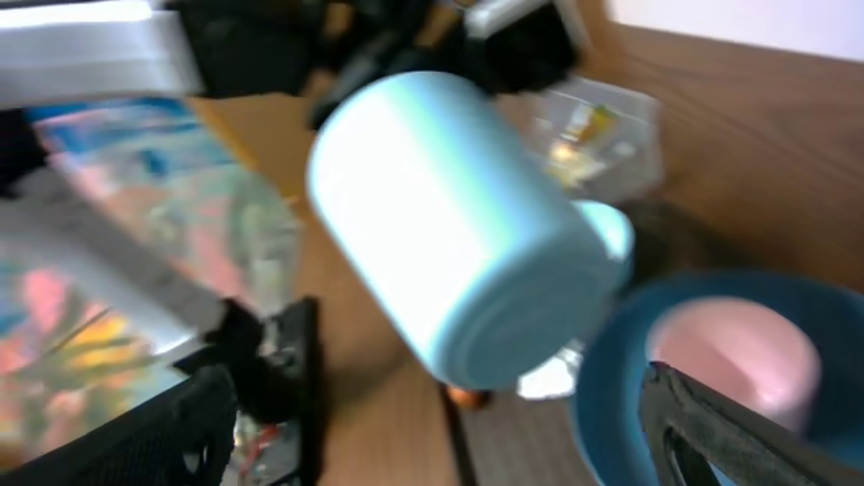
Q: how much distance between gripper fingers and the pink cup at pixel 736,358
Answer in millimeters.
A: About 232 mm
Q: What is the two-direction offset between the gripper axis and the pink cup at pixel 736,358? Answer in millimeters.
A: Right 173 mm, down 91 mm
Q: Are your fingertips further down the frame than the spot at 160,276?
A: Yes
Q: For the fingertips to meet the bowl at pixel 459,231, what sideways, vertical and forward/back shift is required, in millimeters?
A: Right 9 mm, up 19 mm, forward 49 mm
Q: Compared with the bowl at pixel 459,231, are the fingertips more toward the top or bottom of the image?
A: Bottom
